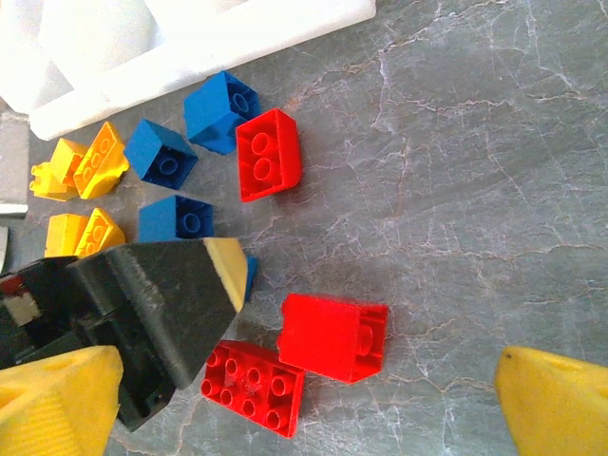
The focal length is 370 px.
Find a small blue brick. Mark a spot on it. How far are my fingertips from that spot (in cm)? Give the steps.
Where the fingertips would meet: pixel (309, 364), depth ≈ 9.3 cm
Small blue brick: pixel (224, 104), depth ≈ 22.2 cm
Ahead = object depth − fingertip depth = 22.2 − 9.3 = 12.9 cm
Right of the fingertips ≈ -5.0 cm
Down from the fingertips ≈ -10.8 cm
Straight-line distance = √(ahead² + right² + down²) = √(12.9² + (-5.0)² + (-10.8)²) = 17.6 cm
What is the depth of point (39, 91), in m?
0.37
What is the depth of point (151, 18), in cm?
33.9
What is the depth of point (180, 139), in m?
0.28
